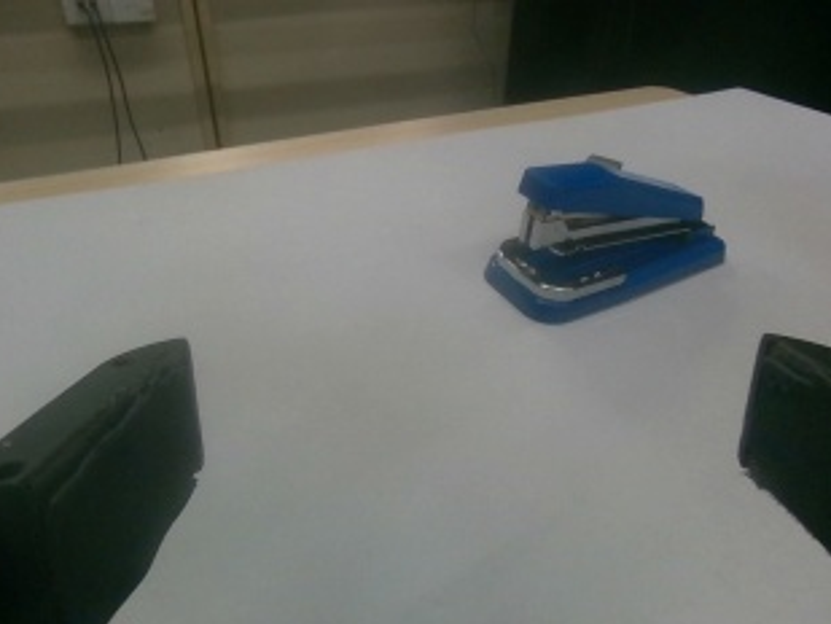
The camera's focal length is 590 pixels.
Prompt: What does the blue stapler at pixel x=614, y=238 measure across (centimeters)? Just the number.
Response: 7.2

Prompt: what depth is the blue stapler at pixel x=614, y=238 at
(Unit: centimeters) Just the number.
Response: 28.9

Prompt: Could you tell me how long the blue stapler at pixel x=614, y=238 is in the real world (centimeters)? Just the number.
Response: 11.2

